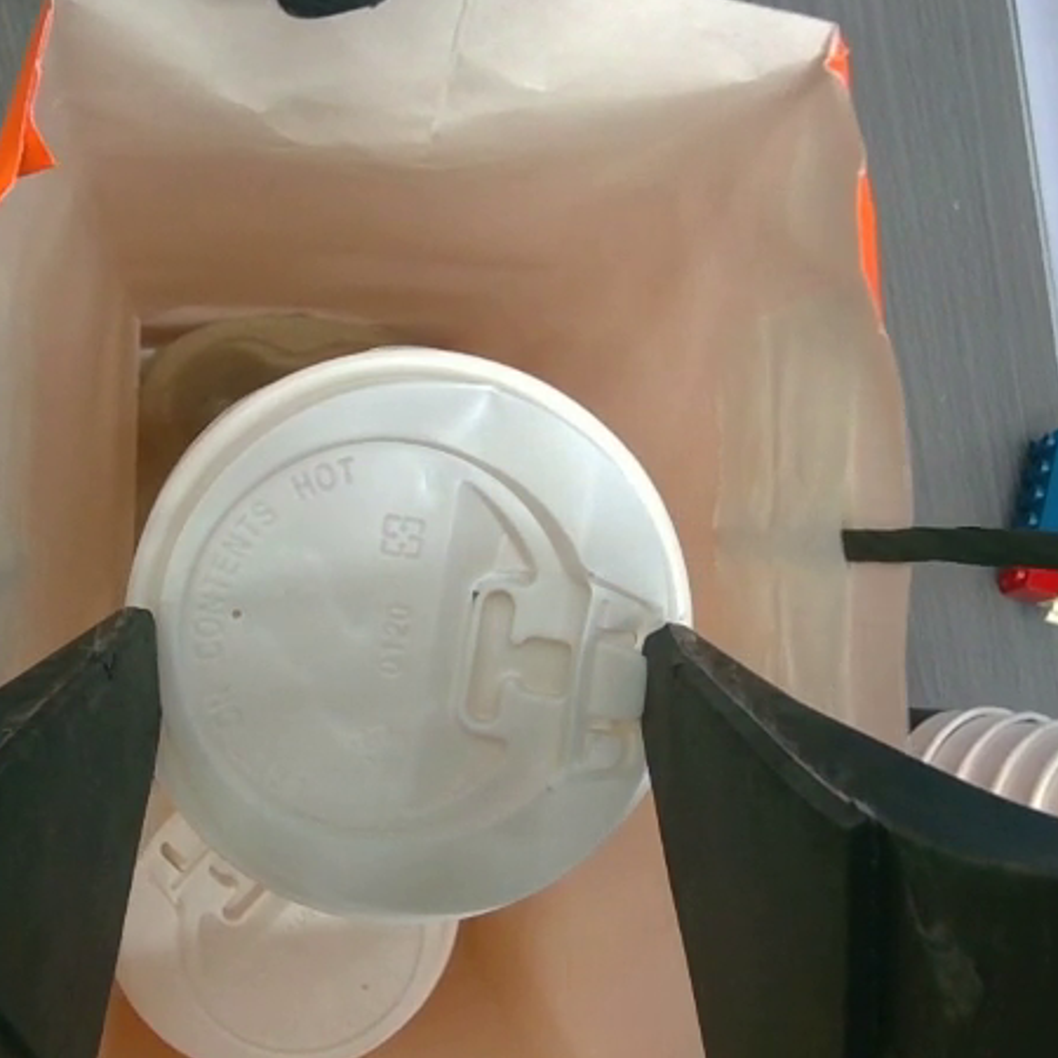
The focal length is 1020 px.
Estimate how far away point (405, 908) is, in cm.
14.7
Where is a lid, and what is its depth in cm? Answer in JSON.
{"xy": [410, 567], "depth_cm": 14.8}
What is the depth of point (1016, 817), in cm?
7.7
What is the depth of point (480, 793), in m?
0.147
